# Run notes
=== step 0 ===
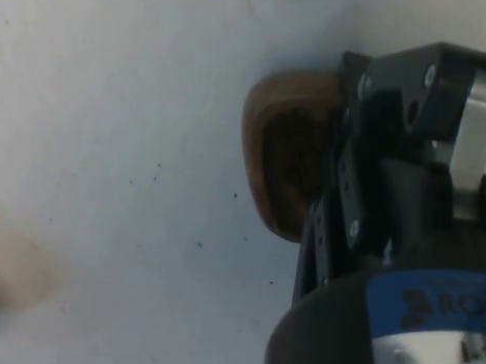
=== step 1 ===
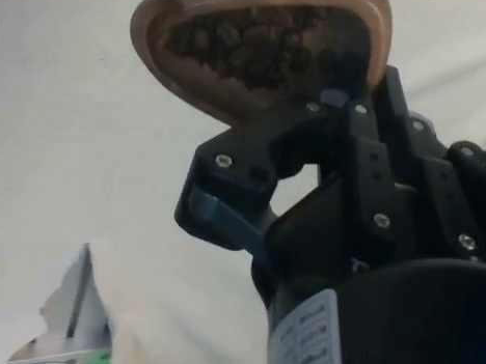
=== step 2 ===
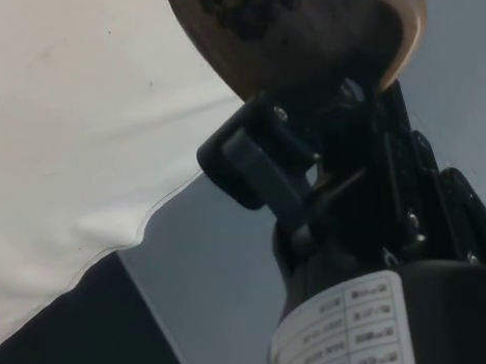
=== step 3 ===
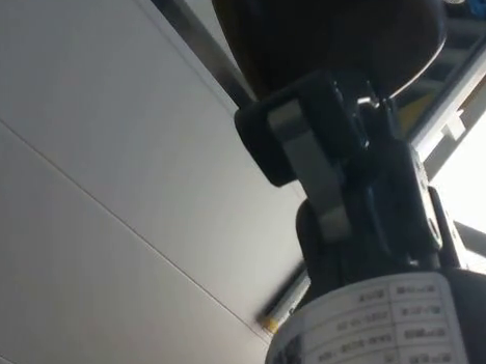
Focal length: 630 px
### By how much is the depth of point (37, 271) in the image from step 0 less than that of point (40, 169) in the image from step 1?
0.110 m

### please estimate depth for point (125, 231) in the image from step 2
0.904 m

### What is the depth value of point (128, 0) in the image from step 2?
0.453 m

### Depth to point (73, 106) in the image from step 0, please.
0.317 m

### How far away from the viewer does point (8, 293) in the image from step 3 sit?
1.457 m

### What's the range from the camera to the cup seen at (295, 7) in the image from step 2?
0.204 m

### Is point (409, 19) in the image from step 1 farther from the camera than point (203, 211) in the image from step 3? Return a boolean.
false

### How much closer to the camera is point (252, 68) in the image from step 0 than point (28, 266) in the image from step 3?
1.169 m

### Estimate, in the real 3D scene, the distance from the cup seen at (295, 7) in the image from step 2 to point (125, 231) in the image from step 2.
0.734 m

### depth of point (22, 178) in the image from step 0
0.357 m

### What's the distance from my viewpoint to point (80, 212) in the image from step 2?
0.741 m

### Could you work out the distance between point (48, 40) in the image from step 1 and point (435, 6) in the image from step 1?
0.312 m

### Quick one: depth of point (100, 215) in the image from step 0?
0.373 m

